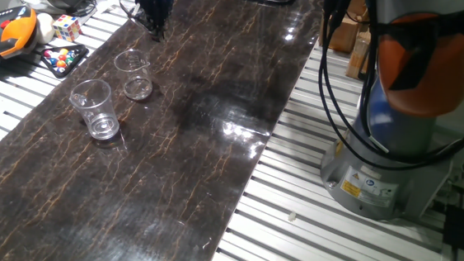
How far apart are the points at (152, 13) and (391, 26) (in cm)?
46.1
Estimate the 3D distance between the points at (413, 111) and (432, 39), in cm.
9.8
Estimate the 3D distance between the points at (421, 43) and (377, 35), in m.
0.06
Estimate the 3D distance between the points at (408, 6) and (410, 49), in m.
0.05
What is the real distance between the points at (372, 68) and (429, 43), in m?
0.08
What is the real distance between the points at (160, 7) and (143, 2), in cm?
5.2
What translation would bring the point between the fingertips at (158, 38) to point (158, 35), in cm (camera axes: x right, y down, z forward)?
0.3, -0.3, -2.2
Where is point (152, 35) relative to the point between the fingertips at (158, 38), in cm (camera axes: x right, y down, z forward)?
-1.1, -0.2, -2.4
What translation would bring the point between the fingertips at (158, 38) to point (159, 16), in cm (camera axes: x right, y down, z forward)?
0.5, -4.2, -2.9
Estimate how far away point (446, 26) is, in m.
0.45
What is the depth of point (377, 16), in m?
0.50
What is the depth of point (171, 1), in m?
0.81
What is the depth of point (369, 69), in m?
0.55
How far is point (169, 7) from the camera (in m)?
0.81
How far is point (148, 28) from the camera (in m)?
0.78
